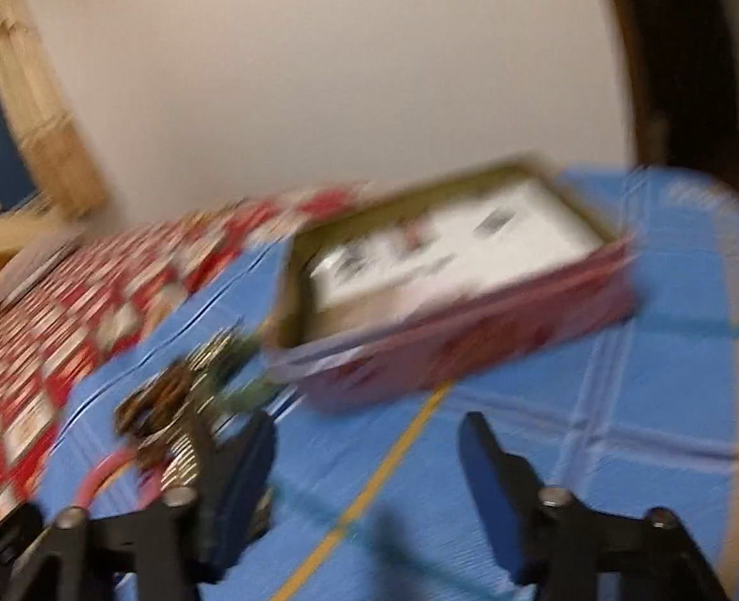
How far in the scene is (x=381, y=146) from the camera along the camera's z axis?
142.2cm

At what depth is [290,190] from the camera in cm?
175.9

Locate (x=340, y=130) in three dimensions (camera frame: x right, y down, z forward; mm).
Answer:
(-113, -671, 1448)

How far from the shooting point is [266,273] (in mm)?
361

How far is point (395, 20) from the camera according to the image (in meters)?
1.070

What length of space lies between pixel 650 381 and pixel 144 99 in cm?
247.0

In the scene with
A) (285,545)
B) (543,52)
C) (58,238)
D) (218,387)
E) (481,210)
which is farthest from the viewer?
(58,238)

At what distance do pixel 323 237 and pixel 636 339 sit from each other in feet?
0.783

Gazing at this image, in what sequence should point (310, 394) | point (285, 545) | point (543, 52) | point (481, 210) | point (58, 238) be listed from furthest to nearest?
point (58, 238), point (543, 52), point (481, 210), point (310, 394), point (285, 545)

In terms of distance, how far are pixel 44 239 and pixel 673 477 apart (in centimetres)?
217.0

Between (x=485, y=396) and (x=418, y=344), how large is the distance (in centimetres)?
4.4

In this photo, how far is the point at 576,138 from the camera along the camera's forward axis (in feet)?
3.481

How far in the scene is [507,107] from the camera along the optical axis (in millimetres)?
1110

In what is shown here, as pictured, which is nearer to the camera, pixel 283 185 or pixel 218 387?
pixel 218 387

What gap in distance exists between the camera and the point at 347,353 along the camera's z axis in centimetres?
18.5

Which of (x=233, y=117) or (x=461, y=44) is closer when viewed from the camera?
(x=461, y=44)

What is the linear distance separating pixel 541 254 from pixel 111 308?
0.509 metres

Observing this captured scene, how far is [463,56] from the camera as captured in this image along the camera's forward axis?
106.5 cm

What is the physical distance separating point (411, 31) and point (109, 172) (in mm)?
1878

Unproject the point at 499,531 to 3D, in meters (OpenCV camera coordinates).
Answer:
(0.029, 0.051, 0.073)

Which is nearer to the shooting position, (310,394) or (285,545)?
(285,545)

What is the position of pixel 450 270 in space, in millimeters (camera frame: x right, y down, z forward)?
(57, -21, 270)

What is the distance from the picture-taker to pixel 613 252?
0.543 feet
